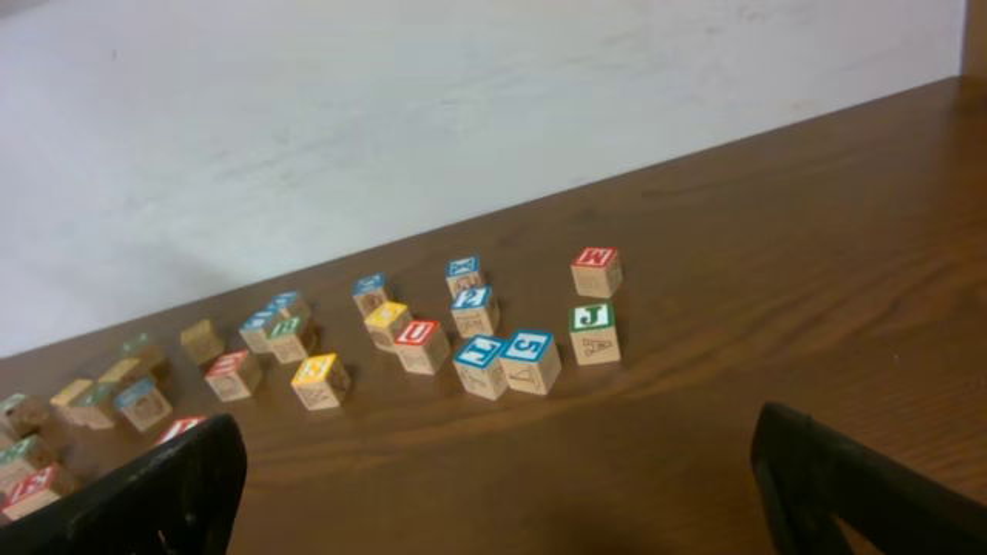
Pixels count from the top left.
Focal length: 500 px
the block @ x=597, y=275 separation from fingertips	12.7 inches
